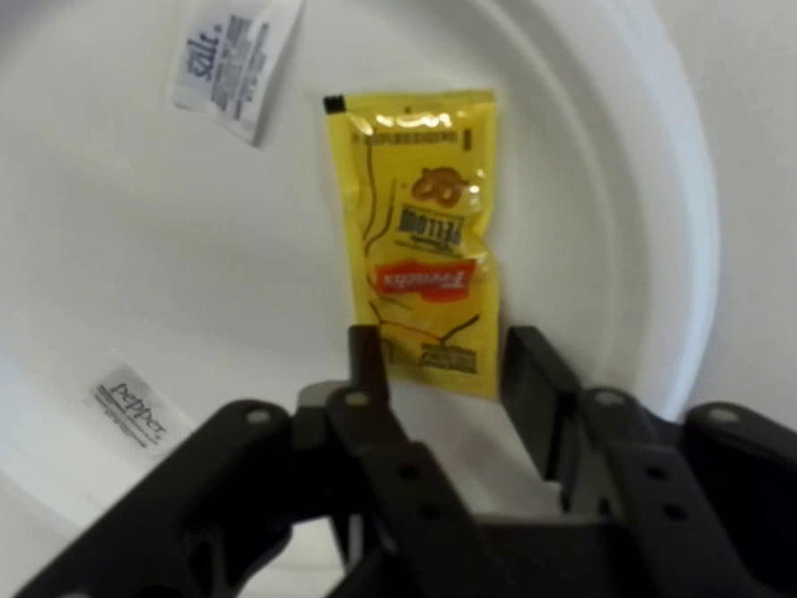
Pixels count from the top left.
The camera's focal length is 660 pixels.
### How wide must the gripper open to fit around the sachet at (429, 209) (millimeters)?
34

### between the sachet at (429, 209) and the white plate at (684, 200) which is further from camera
sachet

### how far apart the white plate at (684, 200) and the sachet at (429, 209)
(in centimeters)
5.1

